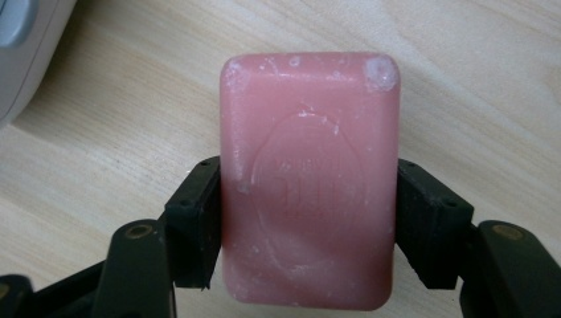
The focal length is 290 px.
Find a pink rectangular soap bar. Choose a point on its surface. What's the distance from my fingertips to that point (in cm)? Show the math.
Where the fingertips would meet: pixel (302, 175), depth: about 11.2 cm
Pink rectangular soap bar: pixel (310, 102), depth: about 7.6 cm
Forward = object depth - fingertip depth = 7.6 - 11.2 = -3.6 cm
Right of the fingertips: about -0.1 cm
Down from the fingertips: about -2.1 cm
Distance = sqrt(forward^2 + right^2 + down^2) = sqrt((-3.6)^2 + (-0.1)^2 + (-2.1)^2) = 4.2 cm
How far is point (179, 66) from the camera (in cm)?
12.0
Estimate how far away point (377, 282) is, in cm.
8.2
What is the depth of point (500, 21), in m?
0.11
